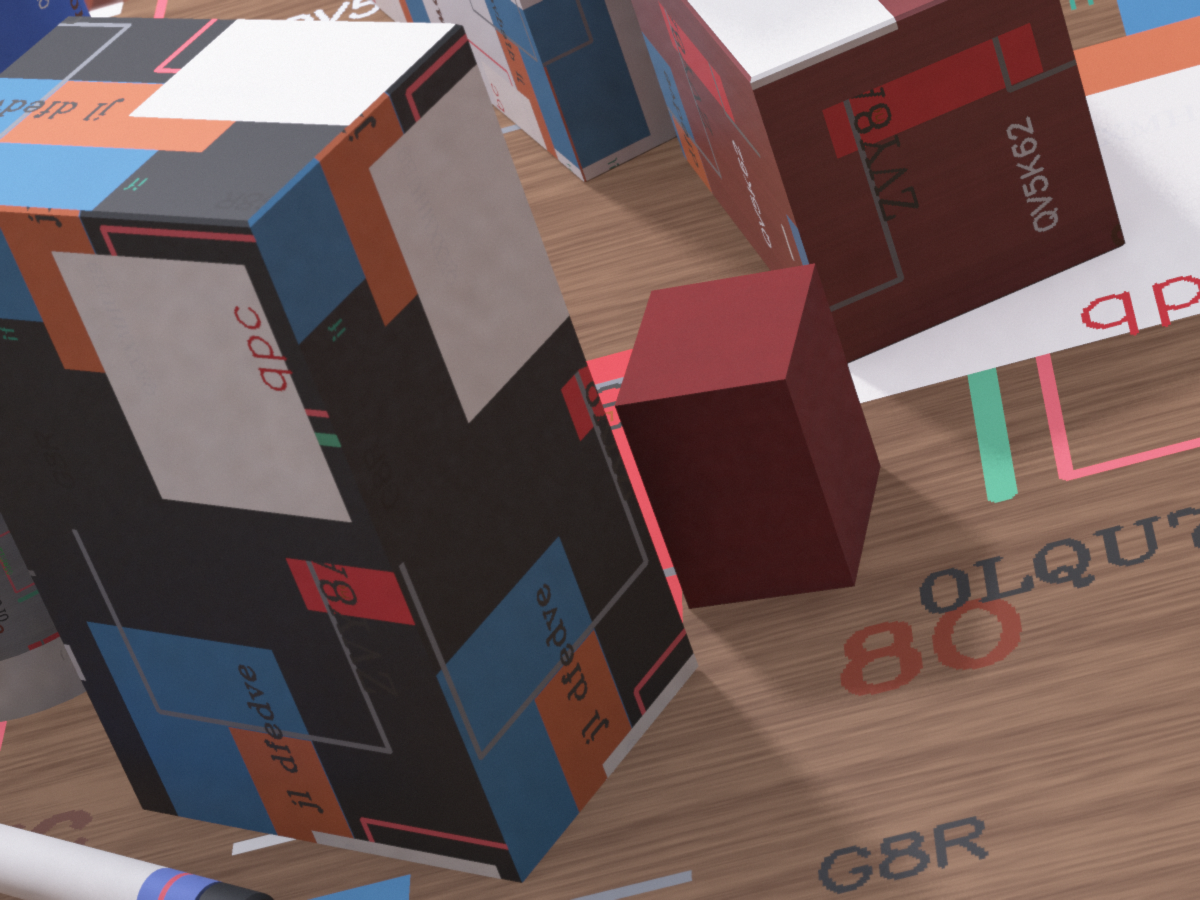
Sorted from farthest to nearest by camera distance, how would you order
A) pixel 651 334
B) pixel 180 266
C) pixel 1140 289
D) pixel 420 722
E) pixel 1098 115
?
pixel 1098 115, pixel 1140 289, pixel 651 334, pixel 420 722, pixel 180 266

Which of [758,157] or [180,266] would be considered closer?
[180,266]

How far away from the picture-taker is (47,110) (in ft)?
2.218

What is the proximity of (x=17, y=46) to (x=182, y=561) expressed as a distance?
9.52 inches

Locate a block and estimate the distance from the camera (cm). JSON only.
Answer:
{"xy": [750, 437], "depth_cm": 71.9}

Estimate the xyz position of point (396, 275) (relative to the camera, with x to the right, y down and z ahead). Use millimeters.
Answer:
(-35, -30, 644)

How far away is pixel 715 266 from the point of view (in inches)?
33.76

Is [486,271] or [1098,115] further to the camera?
[1098,115]

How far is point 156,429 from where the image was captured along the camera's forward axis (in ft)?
2.175

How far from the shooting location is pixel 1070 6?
0.910m

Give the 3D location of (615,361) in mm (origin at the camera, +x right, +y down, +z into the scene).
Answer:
(3, -20, 836)

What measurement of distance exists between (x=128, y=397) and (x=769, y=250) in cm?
21.5

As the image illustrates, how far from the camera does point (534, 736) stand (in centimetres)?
68.7

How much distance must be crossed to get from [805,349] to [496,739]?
10.5cm

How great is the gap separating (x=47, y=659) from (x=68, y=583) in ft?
0.254

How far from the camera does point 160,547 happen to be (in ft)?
2.247

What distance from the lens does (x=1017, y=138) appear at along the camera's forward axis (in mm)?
790

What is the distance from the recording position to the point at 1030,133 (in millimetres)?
790
